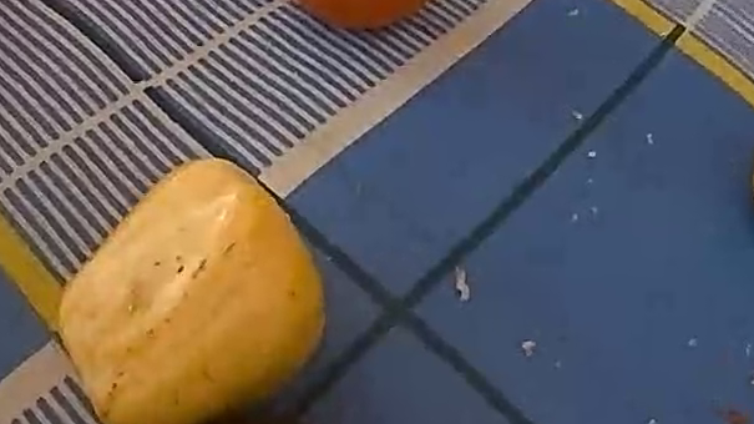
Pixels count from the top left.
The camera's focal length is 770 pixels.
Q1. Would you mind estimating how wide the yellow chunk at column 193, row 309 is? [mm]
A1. Approximately 42 mm.

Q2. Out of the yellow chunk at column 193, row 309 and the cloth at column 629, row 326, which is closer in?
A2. That would be the yellow chunk.

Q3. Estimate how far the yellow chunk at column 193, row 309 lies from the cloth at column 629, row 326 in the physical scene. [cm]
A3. Best guess: 8.3 cm.

